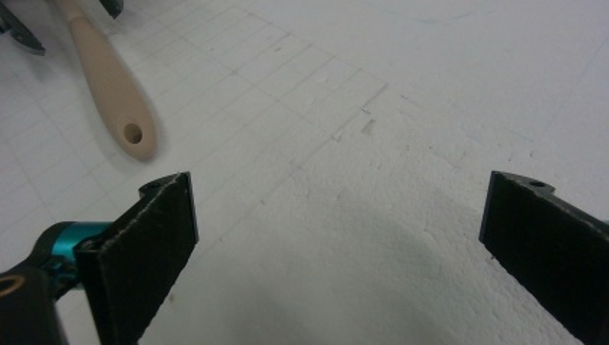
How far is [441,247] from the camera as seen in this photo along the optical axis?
0.120m

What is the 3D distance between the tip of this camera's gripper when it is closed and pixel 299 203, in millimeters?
26

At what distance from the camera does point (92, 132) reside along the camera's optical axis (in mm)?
168

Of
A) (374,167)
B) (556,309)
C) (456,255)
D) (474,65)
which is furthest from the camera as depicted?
(474,65)

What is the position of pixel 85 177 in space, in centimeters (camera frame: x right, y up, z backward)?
(-10.7, -0.3, -15.2)

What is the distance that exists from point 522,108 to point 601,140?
0.035 meters

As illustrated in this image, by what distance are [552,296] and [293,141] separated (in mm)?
113

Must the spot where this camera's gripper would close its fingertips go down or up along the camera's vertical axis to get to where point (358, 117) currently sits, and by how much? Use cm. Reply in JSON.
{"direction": "up", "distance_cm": 3.5}

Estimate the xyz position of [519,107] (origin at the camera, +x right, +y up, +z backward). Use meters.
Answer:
(0.109, 0.033, -0.157)

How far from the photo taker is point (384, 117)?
0.523ft

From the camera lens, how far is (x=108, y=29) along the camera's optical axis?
0.745 feet

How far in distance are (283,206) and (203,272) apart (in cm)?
4.1

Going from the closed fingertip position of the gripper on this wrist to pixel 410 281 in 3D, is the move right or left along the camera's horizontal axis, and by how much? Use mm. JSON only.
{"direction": "right", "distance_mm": 30}

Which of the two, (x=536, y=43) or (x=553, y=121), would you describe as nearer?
(x=553, y=121)

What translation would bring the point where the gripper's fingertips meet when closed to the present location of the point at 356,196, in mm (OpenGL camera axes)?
(14, -4, -23)

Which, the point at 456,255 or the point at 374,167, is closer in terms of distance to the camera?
the point at 456,255

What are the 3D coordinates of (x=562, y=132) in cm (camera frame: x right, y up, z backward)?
(12.3, 1.9, -14.7)

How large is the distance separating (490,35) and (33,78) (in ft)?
0.954

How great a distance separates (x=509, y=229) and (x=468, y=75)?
0.393 ft

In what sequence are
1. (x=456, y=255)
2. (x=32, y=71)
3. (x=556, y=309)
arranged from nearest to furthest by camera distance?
(x=556, y=309) → (x=456, y=255) → (x=32, y=71)

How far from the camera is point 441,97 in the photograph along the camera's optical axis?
16.4 centimetres

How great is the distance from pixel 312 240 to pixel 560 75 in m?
0.163

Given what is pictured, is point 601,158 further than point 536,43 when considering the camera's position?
No

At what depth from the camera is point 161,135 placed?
0.163 meters

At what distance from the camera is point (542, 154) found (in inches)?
5.56

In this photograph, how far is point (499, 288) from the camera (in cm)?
11.1

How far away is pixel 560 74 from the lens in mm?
168
